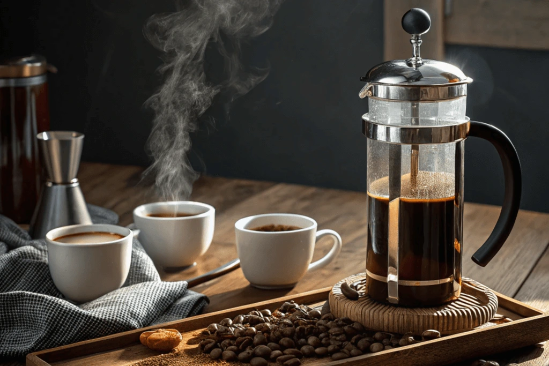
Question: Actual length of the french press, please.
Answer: 26.0 centimetres.

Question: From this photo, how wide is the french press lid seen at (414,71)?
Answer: 8.4 centimetres.

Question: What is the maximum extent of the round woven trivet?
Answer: 14.5 centimetres.

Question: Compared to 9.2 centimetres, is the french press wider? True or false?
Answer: True.

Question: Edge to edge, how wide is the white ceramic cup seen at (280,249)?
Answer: 7.5 centimetres.

